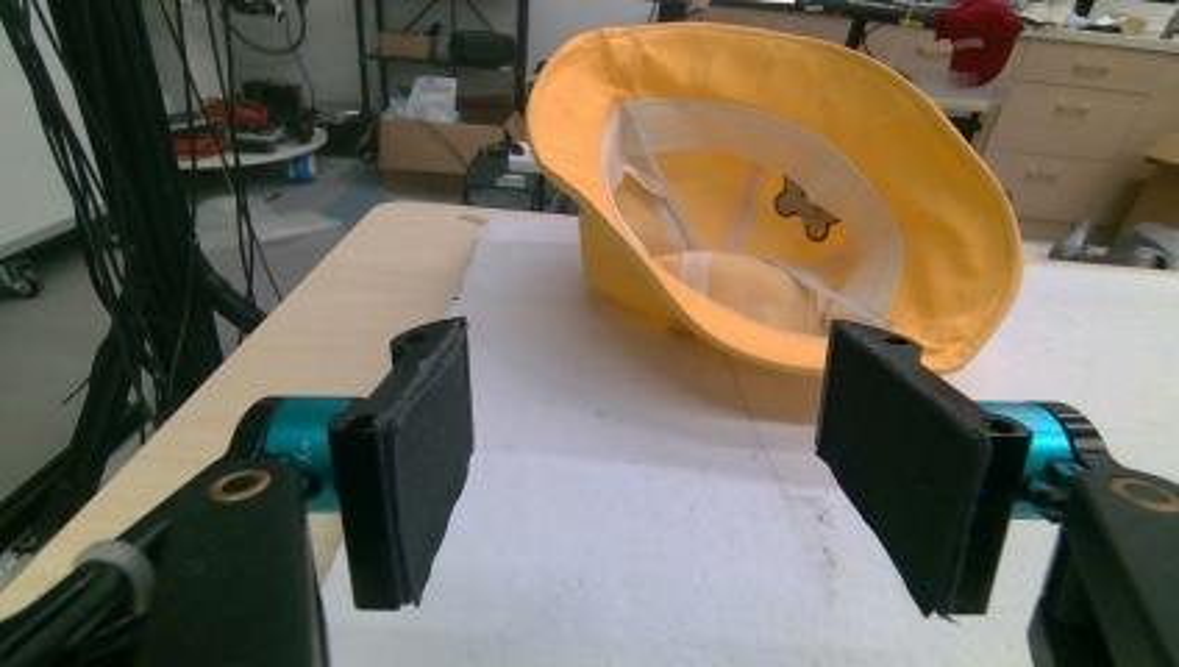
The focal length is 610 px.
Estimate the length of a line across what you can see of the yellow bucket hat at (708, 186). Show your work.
True span ~ 20.9 cm
Endpoints: (536, 152), (1019, 249)
Apparent span = sqrt((1019 - 536)**2 + (249 - 152)**2) = 493 px
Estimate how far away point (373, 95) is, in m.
2.823
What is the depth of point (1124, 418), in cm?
26.9
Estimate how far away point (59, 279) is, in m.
1.689
